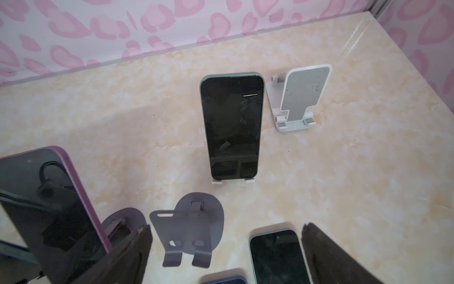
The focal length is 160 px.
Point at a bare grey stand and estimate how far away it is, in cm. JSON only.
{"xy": [187, 236], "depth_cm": 17.6}
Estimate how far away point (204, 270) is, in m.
0.228
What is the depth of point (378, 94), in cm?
31.5
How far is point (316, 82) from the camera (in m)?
0.235
